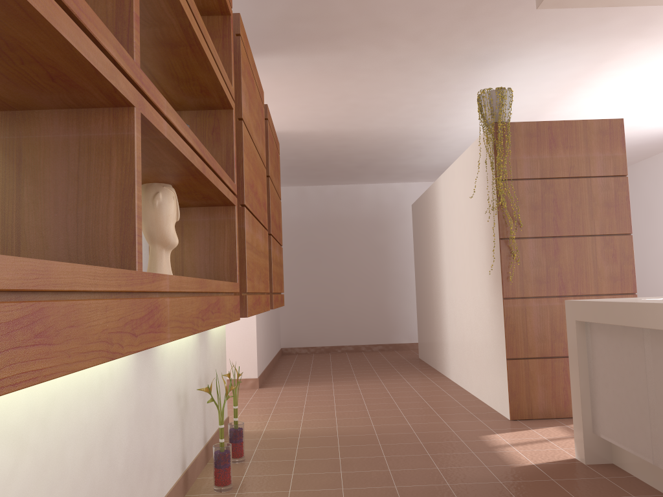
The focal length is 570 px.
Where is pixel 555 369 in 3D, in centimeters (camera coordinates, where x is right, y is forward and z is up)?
(148, 380, -80)

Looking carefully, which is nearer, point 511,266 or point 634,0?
point 634,0

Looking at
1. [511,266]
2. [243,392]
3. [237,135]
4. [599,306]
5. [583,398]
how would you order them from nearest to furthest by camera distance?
[237,135]
[599,306]
[583,398]
[511,266]
[243,392]

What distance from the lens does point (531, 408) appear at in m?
3.77

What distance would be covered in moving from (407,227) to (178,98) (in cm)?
694

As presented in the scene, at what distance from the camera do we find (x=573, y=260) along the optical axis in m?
3.86

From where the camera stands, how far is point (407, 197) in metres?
8.65

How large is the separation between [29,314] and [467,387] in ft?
15.5

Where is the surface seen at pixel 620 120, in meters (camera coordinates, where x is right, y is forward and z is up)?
(1.98, 3.94, 0.88)

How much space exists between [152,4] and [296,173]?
6.43m

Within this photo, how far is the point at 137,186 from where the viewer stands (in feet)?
3.03

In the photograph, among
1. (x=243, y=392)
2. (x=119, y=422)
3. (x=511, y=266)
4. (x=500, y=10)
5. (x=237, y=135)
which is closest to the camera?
(x=119, y=422)

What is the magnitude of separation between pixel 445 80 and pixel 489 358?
215 cm

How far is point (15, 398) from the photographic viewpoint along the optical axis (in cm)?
122

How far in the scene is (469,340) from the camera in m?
4.80

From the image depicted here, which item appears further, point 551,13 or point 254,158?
point 551,13

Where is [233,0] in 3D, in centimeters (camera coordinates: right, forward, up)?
(-54, 315, 136)

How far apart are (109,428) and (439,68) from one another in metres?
3.45

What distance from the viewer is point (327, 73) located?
4.24 metres

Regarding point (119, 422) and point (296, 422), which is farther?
point (296, 422)

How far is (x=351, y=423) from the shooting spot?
12.7 ft

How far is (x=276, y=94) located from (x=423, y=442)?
9.47ft

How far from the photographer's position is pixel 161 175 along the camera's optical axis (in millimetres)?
1448
